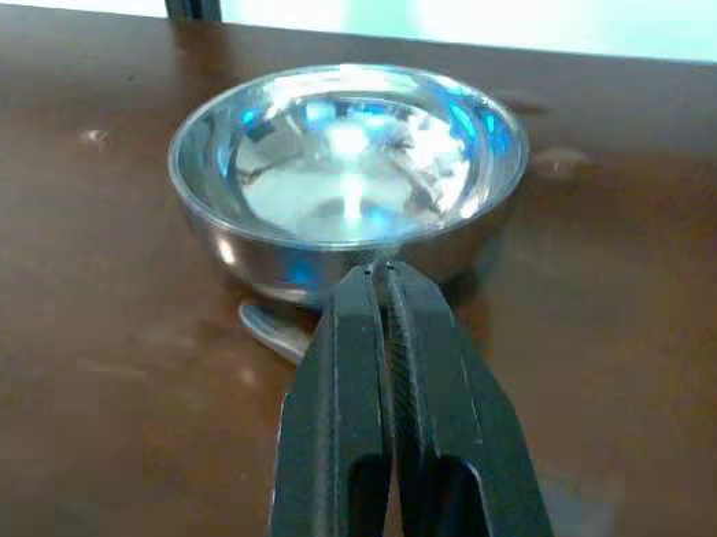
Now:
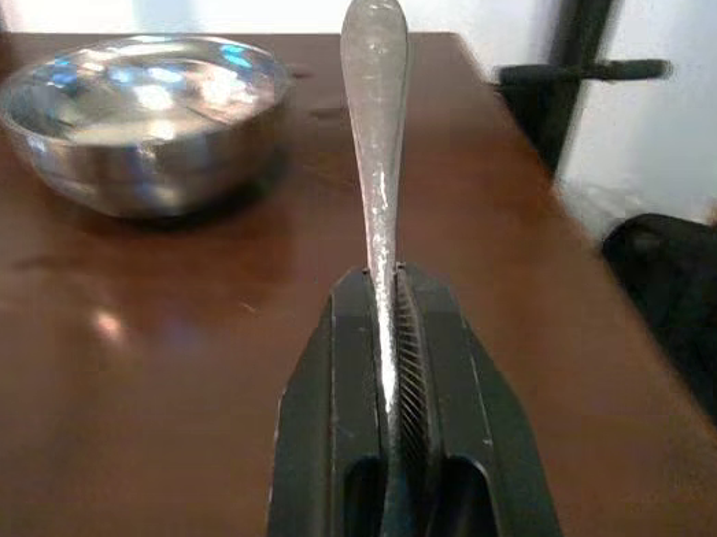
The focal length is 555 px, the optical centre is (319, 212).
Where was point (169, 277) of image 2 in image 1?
hidden
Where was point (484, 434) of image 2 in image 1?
on the gripper
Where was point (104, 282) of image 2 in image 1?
[246, 386]
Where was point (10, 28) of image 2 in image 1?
[225, 15]
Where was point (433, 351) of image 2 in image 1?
on the gripper
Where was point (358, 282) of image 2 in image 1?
on the gripper
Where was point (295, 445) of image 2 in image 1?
on the gripper
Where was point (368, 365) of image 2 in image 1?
on the gripper
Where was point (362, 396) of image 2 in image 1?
on the gripper
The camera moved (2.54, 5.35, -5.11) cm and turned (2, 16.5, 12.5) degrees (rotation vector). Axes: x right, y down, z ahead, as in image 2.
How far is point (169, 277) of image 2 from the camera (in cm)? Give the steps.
Same point in image 1: hidden, so can't triangulate
Estimated depth ≈ 24.7 cm
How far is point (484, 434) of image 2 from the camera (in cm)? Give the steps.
Same point in image 1: it moves with the camera, so can't triangulate
Estimated depth ≈ 6.6 cm
